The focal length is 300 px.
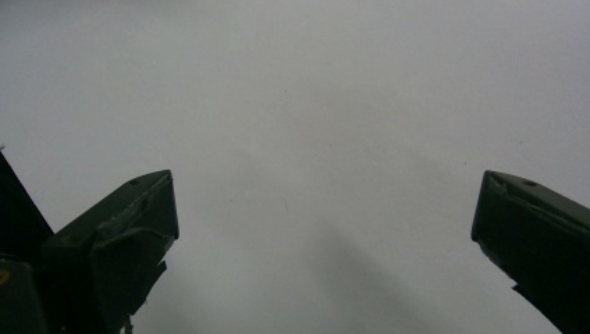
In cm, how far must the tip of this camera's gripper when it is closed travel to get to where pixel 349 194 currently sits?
5.8

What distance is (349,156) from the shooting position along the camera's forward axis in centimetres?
17.6

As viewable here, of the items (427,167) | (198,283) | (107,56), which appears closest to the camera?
(198,283)

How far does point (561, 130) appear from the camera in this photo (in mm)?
178

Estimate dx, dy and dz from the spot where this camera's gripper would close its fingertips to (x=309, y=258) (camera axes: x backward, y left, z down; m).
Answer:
(-0.038, 0.001, 0.039)

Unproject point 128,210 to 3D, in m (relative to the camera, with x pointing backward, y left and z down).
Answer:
(-0.067, 0.037, 0.010)

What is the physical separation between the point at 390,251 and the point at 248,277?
71 millimetres

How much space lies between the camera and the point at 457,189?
164mm

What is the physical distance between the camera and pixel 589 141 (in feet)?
0.571

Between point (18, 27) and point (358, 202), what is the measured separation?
0.995ft

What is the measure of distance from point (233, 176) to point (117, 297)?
0.374ft

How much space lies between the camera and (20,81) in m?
0.217

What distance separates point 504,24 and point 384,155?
15.1 cm

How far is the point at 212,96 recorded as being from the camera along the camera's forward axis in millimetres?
203

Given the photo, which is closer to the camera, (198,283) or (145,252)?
(145,252)

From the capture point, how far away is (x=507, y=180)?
7.9 centimetres

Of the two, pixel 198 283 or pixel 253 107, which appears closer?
pixel 198 283

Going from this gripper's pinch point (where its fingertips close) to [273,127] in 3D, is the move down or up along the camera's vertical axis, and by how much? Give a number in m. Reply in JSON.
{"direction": "up", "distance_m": 0.031}

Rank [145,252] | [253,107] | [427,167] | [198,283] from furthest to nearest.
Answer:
[253,107] → [427,167] → [198,283] → [145,252]

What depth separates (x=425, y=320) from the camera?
0.136 meters

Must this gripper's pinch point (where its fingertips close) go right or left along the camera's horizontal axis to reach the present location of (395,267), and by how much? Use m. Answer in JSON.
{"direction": "right", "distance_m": 0.040}

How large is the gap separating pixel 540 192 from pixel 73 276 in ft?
0.337

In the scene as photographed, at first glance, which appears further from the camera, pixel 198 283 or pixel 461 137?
pixel 461 137

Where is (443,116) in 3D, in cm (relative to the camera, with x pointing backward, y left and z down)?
(-18.7, -9.2, -3.1)

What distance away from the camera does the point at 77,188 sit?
0.574 ft

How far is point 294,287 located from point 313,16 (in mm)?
199

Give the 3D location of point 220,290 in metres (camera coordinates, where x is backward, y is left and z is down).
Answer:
(-0.146, 0.036, 0.060)
